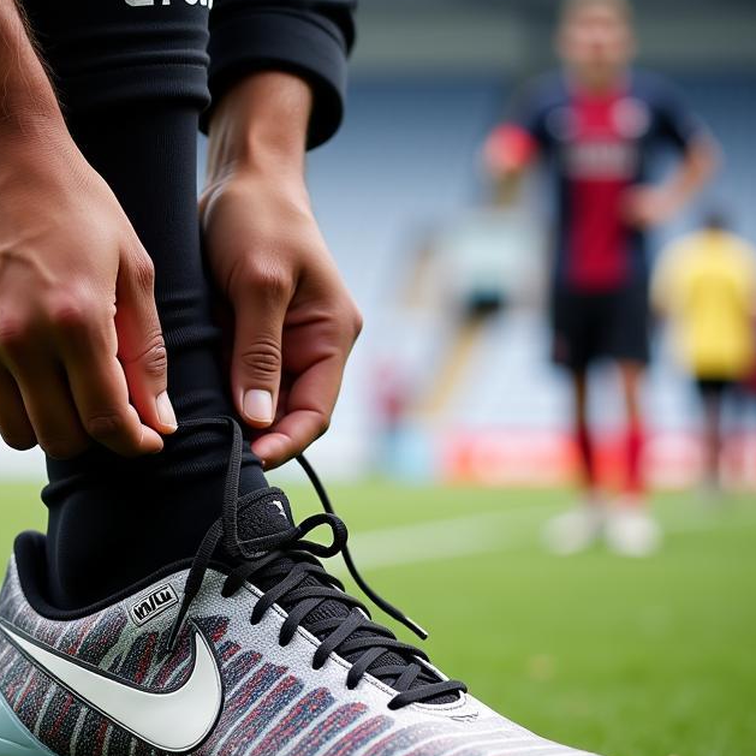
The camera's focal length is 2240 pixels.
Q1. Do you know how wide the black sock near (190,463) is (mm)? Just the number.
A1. 79

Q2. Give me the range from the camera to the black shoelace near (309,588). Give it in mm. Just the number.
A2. 903

